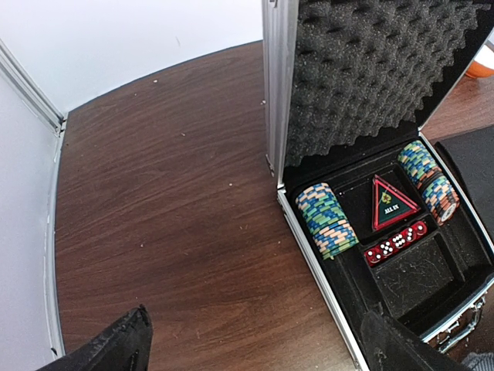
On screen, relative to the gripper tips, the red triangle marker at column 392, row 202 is higher.
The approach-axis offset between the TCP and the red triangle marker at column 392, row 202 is 7 inches.
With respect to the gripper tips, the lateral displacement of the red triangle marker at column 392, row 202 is 6 inches right.
